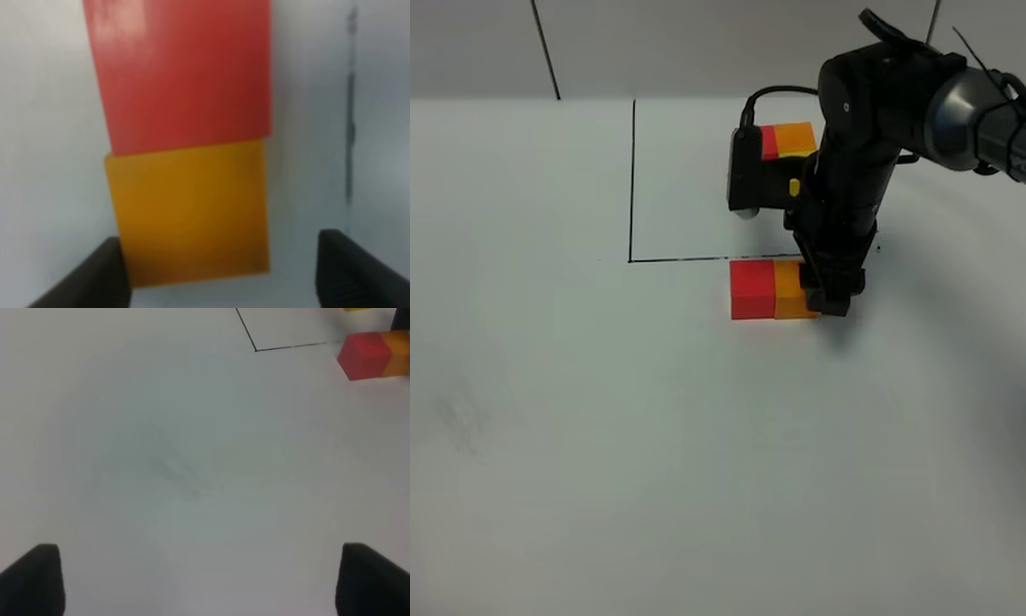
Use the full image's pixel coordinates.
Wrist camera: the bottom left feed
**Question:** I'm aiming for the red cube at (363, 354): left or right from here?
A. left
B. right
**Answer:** B. right

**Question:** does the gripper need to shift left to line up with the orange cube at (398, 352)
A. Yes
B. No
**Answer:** B. No

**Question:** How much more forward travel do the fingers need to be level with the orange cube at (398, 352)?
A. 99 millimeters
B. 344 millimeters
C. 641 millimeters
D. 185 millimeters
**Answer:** B. 344 millimeters

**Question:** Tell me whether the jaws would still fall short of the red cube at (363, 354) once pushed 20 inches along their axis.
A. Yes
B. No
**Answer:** B. No

